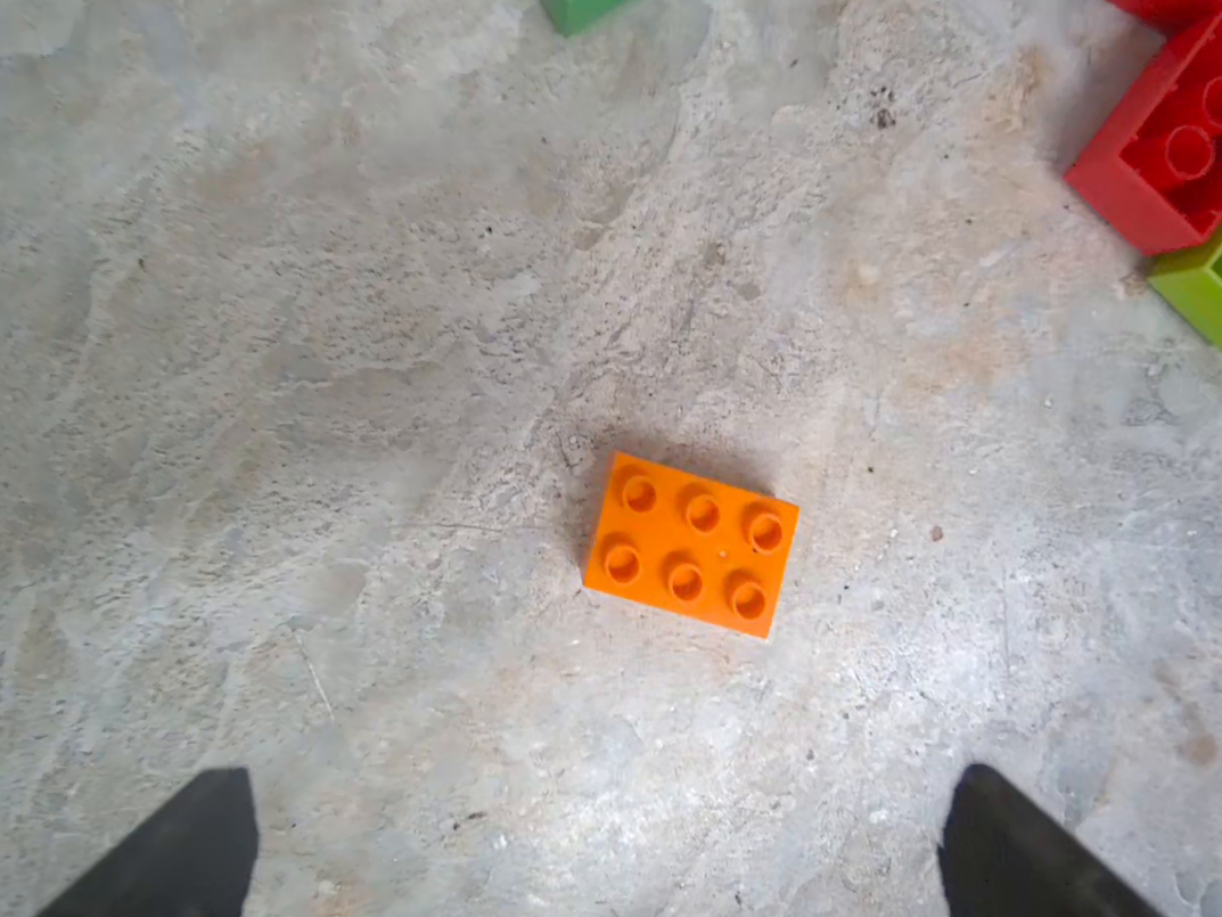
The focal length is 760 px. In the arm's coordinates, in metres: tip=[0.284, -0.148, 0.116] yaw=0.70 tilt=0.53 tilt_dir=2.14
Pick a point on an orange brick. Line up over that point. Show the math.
Orange brick: pixel (689, 543)
Where the gripper would land: (568, 588)
Offset right in the picture ≈ 0.029 m
Offset up in the picture ≈ 0.014 m
Picture right, in the arm's axes = (cos(yaw), sin(yaw)) = (cos(0.70), sin(0.70)) = (0.765, 0.644)
Picture up, in the arm's axes = (-sin(yaw), cos(yaw)) = (-0.644, 0.765)
Move = offset right * picture right + offset up * picture up = 0.029 * (0.765, 0.644) + 0.014 * (-0.644, 0.765) = (0.013, 0.029) m
Goal = tip + move = (0.284, -0.148) + (0.013, 0.029) = (0.297, -0.119) m
Distance to move = sqrt(0.013^2 + 0.029^2) = 0.032 m
Lined up before the move (within 0.02 m)? 0.032 >= 0.02, so no
